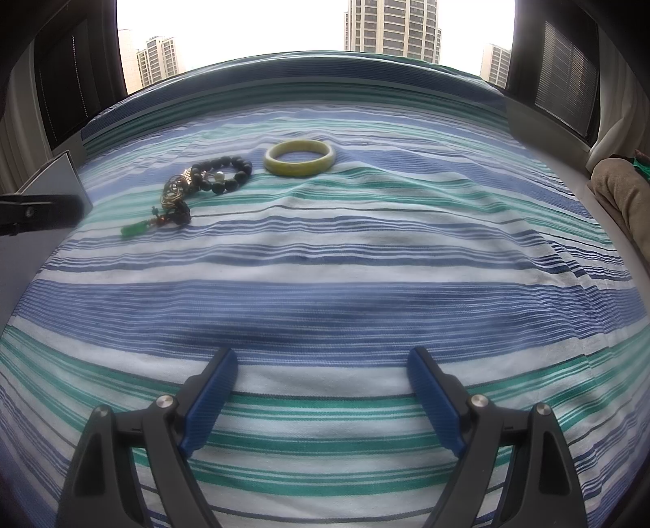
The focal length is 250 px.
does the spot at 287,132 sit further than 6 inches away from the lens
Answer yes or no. Yes.
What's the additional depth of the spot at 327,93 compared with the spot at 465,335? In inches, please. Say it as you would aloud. Thirteen inches.
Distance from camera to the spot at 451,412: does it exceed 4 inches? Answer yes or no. No.
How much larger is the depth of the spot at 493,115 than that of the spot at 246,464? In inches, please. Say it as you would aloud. Fourteen inches.
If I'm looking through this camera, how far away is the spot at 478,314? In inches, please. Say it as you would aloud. Five inches.
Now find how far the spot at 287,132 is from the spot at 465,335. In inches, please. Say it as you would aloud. Thirteen inches.
